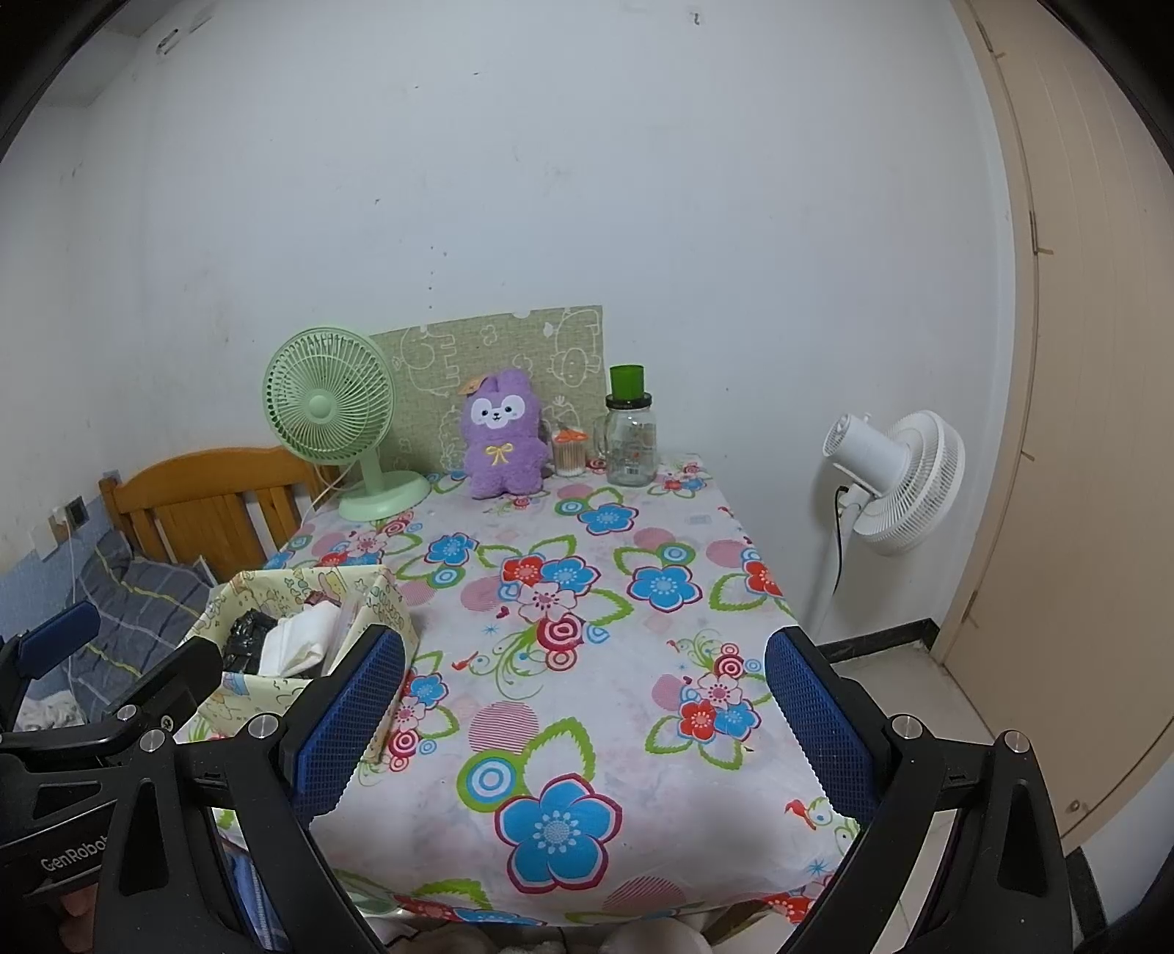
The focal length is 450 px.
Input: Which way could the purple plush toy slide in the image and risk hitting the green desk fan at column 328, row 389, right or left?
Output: left
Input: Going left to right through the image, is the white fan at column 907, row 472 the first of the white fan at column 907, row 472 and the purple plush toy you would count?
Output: no
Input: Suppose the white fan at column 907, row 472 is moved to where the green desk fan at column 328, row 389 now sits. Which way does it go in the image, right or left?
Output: left
